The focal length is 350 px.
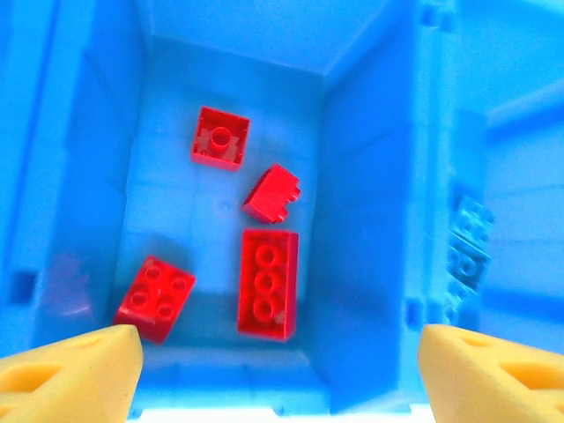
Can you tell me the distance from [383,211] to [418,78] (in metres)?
0.06

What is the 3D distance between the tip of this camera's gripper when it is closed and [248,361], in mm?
131

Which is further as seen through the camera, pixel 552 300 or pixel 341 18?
pixel 552 300

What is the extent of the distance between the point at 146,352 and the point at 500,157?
0.30 meters

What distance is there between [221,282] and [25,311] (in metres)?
0.13

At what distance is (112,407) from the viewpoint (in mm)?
78

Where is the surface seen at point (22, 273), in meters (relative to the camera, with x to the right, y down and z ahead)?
(-0.079, 0.019, 0.107)

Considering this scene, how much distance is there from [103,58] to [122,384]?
0.12m

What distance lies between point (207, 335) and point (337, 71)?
0.653 ft

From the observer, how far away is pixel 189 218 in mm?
227

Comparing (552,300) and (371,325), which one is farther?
(552,300)

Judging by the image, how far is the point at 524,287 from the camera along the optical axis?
24.6 cm

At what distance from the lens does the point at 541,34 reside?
199 mm

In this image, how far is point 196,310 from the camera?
0.734 ft

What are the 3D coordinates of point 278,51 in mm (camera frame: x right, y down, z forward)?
(1, -111, 238)

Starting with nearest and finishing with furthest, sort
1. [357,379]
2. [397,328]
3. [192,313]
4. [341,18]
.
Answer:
[397,328], [357,379], [341,18], [192,313]

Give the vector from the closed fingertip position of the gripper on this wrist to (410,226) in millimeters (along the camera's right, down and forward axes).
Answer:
(56, -30, 53)

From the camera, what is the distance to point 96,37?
0.13 metres

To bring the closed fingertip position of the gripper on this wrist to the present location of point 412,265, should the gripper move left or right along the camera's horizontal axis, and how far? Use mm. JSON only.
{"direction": "right", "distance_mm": 56}

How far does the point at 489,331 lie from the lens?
268 millimetres

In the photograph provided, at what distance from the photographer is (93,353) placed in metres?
0.07

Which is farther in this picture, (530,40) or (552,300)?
(552,300)

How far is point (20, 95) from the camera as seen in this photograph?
11.0cm

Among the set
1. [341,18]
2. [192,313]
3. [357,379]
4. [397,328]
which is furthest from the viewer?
[192,313]

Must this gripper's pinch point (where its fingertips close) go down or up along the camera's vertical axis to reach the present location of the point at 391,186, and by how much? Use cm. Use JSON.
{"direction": "up", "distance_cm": 4.7}

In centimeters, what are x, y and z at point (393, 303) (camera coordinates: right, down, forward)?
(5.0, 3.9, 14.8)

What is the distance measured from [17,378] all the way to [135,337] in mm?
27
